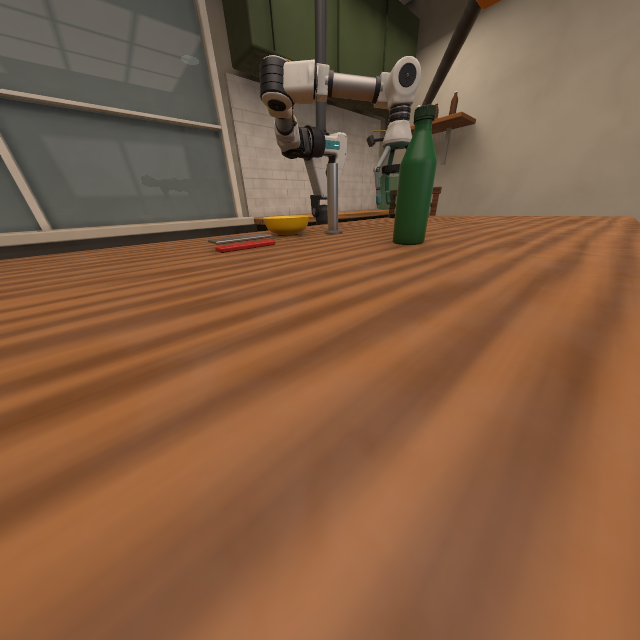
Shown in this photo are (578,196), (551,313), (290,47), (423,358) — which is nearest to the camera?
(423,358)

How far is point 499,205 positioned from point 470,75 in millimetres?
1279

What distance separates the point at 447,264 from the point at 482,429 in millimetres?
278

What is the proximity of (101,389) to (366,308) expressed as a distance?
0.577 ft

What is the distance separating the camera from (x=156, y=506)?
0.225 feet

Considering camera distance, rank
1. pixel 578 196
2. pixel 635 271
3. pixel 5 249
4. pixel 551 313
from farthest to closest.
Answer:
pixel 578 196 > pixel 5 249 > pixel 635 271 > pixel 551 313

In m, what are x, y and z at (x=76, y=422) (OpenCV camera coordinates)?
(-0.106, 0.044, 0.098)

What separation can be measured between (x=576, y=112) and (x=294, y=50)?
2.293m

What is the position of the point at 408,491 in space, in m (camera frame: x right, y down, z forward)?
(0.027, 0.053, 0.070)

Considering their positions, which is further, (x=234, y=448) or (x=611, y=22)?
(x=611, y=22)

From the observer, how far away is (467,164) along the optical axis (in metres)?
2.457

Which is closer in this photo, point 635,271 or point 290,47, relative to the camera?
point 635,271

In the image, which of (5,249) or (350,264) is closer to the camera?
(350,264)

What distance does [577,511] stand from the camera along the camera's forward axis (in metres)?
0.064

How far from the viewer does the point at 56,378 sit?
0.410 feet

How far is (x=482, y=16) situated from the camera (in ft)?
6.693

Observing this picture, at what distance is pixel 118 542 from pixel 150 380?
7.4 centimetres

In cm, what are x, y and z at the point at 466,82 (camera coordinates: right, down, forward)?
(146.7, -237.8, 225.6)

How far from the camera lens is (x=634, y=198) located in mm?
1764

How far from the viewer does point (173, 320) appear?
18.6 cm

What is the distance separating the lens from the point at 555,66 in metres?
1.838

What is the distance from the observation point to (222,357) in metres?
0.136

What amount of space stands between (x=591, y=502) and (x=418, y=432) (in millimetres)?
47
